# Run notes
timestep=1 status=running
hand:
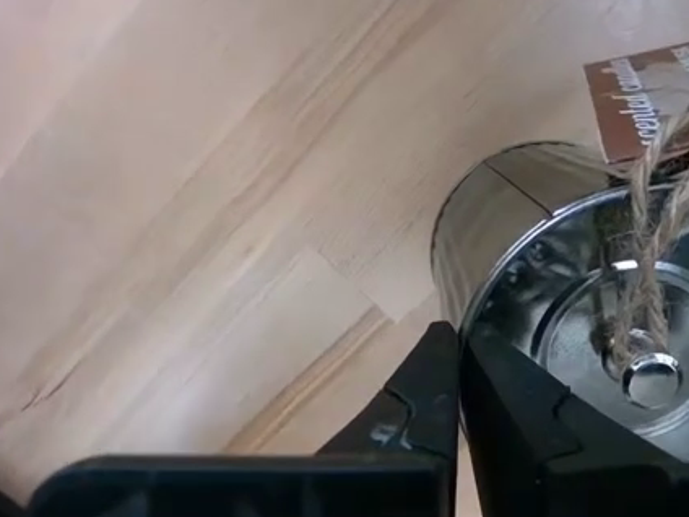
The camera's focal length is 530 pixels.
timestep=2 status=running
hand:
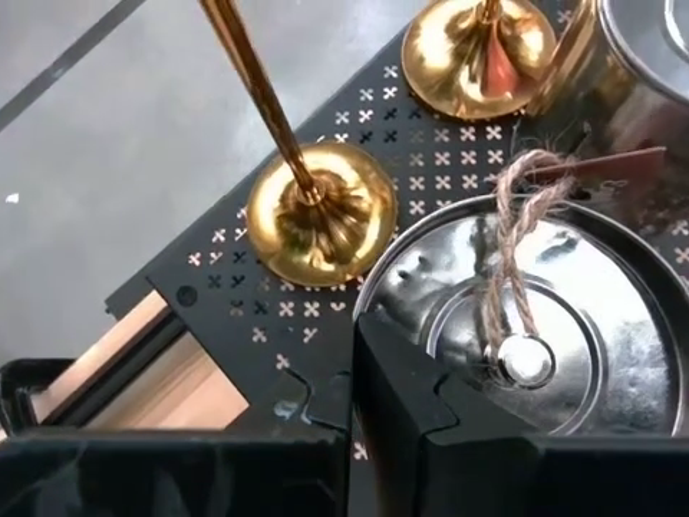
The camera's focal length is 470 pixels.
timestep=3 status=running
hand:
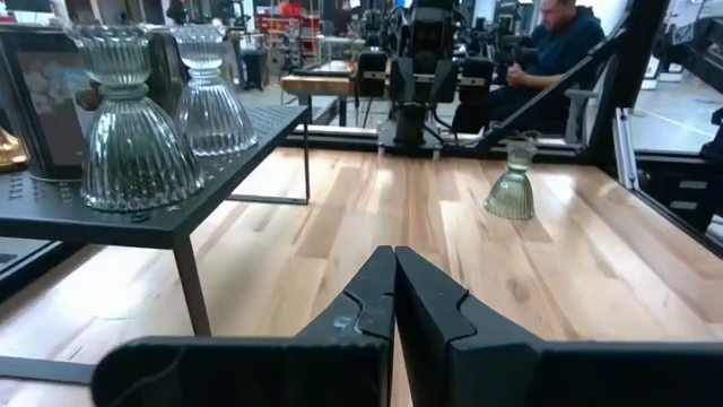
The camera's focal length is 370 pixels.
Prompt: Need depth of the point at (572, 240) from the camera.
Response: 44.8 cm

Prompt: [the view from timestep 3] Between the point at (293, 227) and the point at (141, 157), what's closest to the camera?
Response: The point at (141, 157)

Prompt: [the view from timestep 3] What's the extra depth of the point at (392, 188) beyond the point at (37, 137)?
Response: 34.9 cm

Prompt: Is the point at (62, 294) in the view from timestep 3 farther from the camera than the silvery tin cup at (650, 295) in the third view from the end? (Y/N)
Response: Y

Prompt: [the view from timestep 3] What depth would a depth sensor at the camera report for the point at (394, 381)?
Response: 26.9 cm

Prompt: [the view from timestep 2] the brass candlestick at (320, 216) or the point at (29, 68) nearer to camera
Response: The brass candlestick at (320, 216)

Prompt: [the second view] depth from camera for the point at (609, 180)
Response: 15.3 cm

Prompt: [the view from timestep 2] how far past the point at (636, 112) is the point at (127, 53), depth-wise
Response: 130.4 cm

